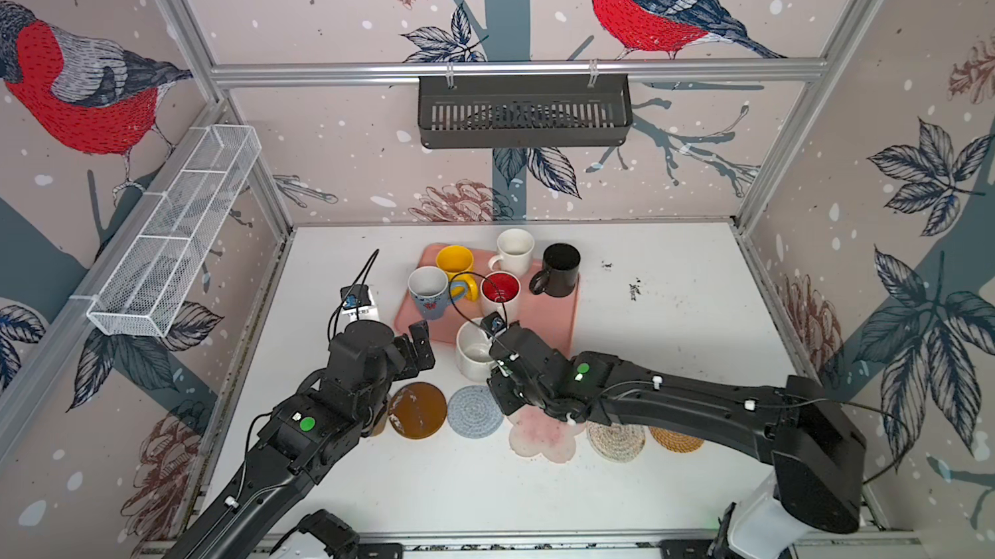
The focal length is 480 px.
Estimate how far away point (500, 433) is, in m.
0.890
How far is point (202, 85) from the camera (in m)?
0.943
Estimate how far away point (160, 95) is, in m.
0.841
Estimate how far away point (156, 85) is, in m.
0.834
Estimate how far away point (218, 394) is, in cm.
99.1
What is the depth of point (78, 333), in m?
0.615
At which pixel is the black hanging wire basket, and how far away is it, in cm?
(455, 113), 96.3 cm
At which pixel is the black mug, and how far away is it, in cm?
(558, 275), 104.3 cm
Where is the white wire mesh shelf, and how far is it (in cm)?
(143, 294), 70.9 cm
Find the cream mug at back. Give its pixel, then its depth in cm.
(515, 246), 109.7 cm
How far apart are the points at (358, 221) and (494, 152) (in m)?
0.409
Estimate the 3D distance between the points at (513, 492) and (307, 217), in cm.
84.3
